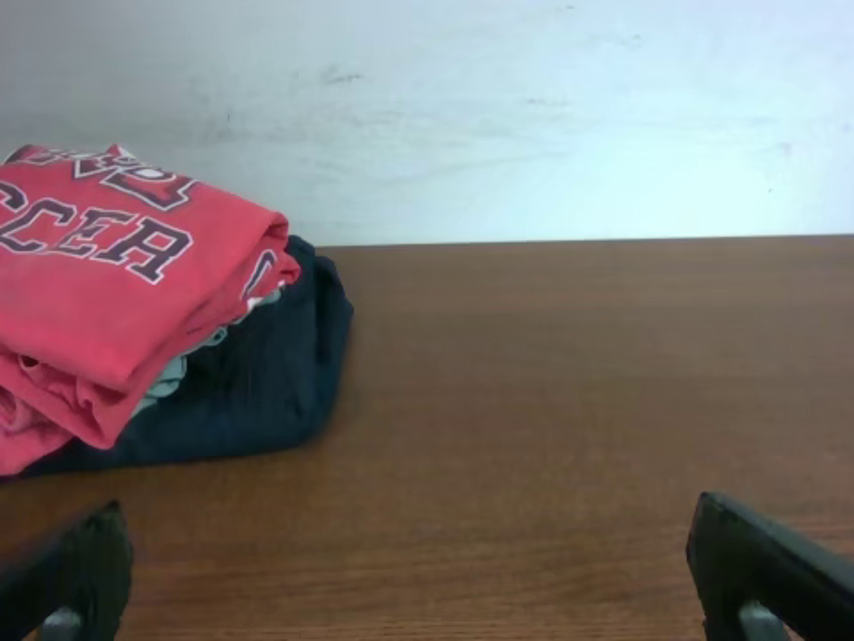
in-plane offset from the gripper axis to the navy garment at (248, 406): 9.8 centimetres to the left and 12.1 centimetres down
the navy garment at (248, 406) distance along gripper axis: 21.1 centimetres
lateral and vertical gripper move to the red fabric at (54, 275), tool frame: 18.3 centimetres to the left and 3.5 centimetres down
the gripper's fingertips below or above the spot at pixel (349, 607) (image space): above
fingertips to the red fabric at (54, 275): 27.4 centimetres
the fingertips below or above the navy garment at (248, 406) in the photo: below
